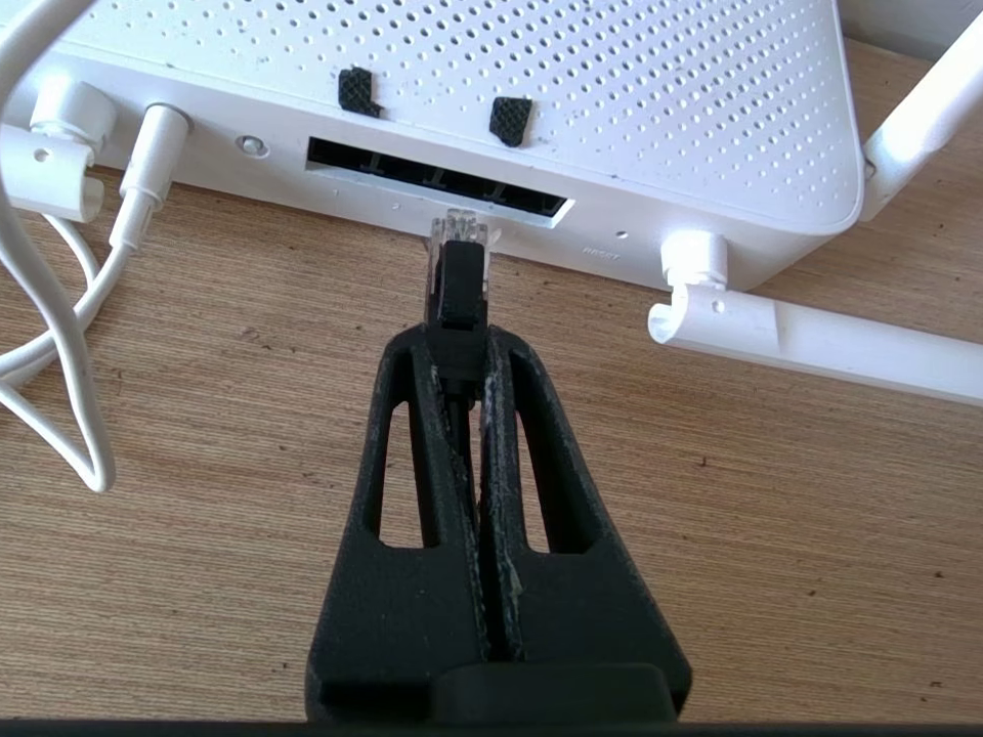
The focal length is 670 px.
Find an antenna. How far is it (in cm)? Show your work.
Pixel: (951, 98)
Endpoints: (923, 78), (965, 117)
Apparent span = sqrt((965 - 923)^2 + (117 - 78)^2) = 57 px
True span: about 1.3 cm
Depth = focal length * true span / apparent span = 670 * 1.3 / 57 = 15.3 cm
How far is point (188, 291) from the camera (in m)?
0.146
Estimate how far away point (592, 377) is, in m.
0.160
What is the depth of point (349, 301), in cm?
15.3
